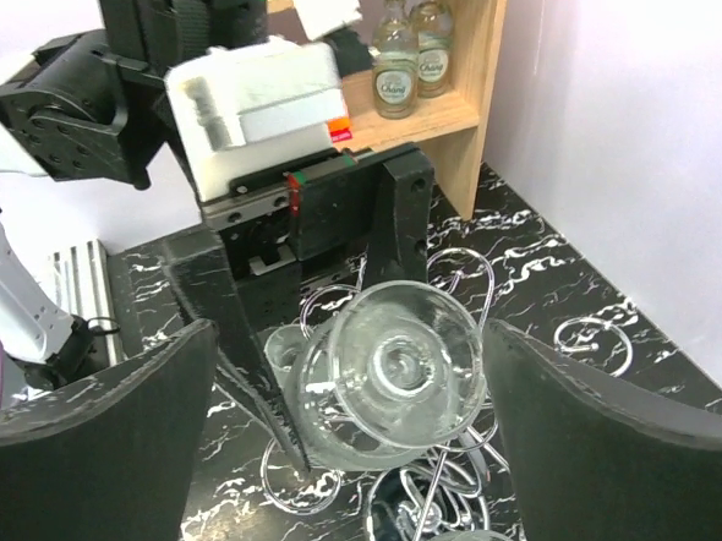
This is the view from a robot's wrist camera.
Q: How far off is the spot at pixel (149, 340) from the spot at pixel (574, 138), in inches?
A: 28.3 inches or so.
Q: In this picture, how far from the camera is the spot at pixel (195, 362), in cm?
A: That's 12.7 centimeters.
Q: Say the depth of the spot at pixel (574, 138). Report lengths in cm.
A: 71.4 centimeters, roughly.
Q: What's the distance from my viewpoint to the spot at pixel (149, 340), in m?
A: Approximately 0.744 meters.
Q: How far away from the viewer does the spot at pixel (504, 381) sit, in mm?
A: About 130 millimeters from the camera.
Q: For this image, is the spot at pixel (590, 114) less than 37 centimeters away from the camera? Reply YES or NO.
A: NO
